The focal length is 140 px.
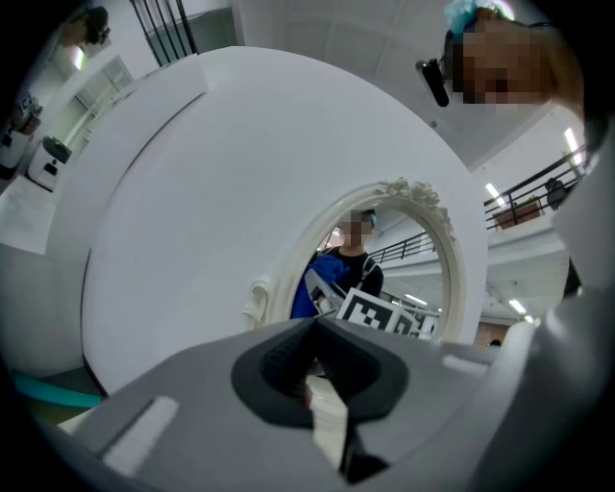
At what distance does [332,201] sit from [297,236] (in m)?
0.124

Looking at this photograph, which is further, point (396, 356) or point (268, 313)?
point (268, 313)

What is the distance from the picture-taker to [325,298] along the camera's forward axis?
8.48 inches

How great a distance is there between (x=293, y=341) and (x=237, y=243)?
0.966 ft

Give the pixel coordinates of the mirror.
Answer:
[414, 198]

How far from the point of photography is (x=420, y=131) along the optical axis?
1.671 ft

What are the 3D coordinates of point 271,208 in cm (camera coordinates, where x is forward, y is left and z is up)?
(33.5, 9.3, 9.6)

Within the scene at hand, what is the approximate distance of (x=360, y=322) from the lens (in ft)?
0.498

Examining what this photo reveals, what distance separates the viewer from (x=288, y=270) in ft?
0.937

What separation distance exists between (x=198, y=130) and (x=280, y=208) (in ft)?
1.889

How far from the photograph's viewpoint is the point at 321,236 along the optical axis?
30.1cm

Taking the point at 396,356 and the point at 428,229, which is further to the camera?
the point at 428,229

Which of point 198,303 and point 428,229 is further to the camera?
point 428,229

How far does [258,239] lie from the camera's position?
1.050ft

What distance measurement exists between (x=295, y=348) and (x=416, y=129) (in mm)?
961

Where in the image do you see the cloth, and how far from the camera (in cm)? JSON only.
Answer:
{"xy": [330, 265], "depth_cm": 29.1}

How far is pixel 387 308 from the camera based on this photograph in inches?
5.68

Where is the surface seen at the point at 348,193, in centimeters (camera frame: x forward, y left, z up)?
(32.7, -9.0, 12.9)

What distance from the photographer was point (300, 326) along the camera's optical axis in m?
0.096
